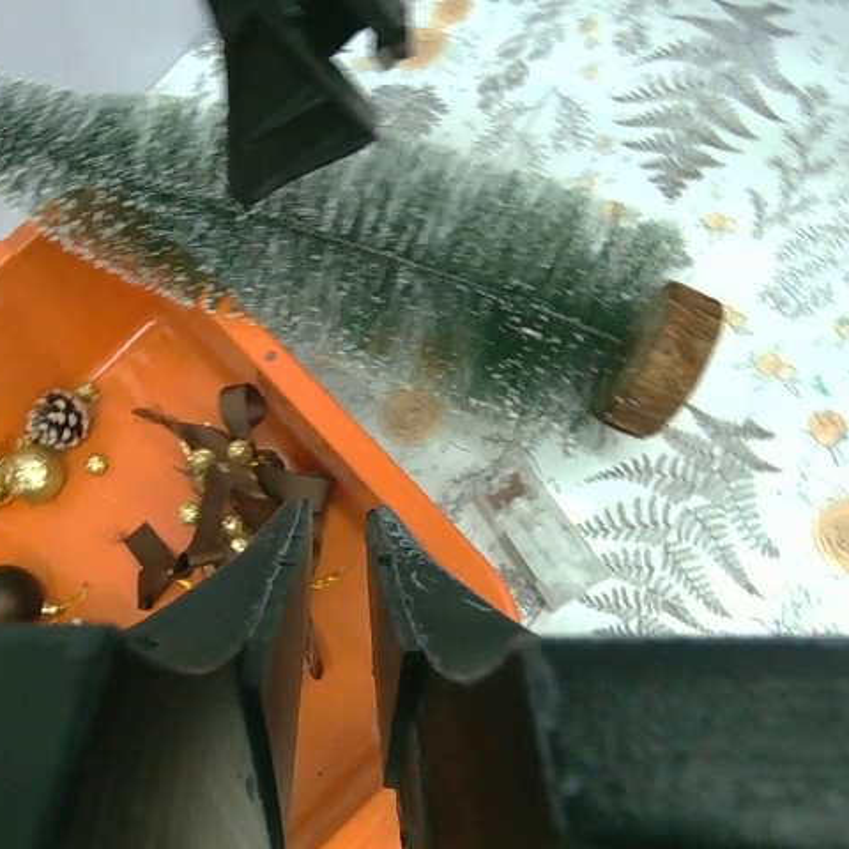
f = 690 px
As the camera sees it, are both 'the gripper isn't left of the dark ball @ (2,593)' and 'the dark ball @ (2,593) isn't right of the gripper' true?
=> yes
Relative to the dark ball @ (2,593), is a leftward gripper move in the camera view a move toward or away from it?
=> toward
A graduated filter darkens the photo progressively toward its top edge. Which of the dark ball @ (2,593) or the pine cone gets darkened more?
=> the pine cone
